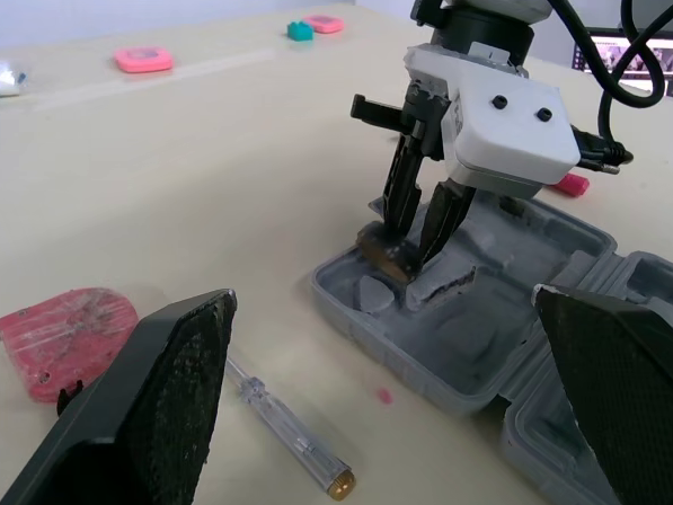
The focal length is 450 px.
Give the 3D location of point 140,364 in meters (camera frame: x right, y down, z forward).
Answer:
(-0.028, 0.016, 0.064)

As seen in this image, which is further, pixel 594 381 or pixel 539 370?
pixel 539 370

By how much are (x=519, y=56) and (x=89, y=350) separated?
0.811ft

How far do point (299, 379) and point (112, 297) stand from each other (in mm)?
109

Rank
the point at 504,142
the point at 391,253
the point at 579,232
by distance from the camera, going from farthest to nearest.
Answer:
1. the point at 579,232
2. the point at 391,253
3. the point at 504,142

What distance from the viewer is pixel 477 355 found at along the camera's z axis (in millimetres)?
229

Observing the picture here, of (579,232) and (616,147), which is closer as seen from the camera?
(616,147)

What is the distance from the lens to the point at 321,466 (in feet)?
0.609

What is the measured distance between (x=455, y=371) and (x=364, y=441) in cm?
5.8

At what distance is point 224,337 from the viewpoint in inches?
3.73

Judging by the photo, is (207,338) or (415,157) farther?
(415,157)

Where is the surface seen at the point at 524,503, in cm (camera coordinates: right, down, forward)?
(7.9, 10.5, 18.2)

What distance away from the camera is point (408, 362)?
212 mm

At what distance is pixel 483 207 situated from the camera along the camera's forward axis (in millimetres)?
341

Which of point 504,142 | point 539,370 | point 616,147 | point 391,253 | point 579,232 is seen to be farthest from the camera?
point 579,232

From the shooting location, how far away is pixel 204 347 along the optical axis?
0.082 m

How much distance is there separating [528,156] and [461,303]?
0.122 meters

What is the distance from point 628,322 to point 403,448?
149mm

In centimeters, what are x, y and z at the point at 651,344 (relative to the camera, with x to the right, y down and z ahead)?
(4.8, 1.4, 6.6)

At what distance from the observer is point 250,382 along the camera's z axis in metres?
0.214

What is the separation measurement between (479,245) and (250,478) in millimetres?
199

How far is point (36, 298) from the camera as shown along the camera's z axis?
0.247 m

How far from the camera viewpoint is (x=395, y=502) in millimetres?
179
